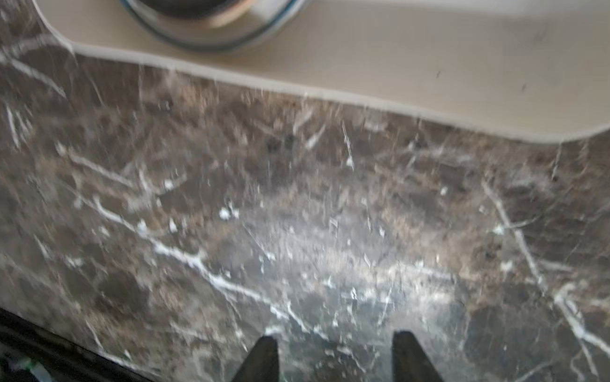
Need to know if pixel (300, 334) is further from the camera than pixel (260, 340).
Yes
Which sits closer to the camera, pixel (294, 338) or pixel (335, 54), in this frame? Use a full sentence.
For pixel (294, 338) versus pixel (335, 54), closer to the camera is pixel (335, 54).
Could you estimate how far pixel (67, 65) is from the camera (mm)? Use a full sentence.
Pixel (67, 65) sits 331 mm from the camera.
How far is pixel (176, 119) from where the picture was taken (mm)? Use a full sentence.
Relative to the camera, pixel (176, 119) sits at a depth of 297 mm.
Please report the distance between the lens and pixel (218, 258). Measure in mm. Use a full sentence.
The depth of pixel (218, 258) is 319 mm.
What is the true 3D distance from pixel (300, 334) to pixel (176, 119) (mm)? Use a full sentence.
The real-world distance between pixel (300, 334) and pixel (176, 119) is approximately 217 mm.
